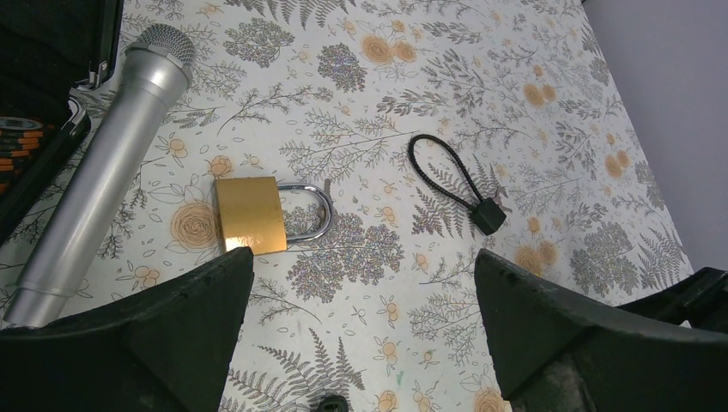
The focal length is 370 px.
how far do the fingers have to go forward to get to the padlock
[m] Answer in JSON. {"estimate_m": 0.118}
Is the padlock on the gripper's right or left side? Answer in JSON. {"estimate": "left"}
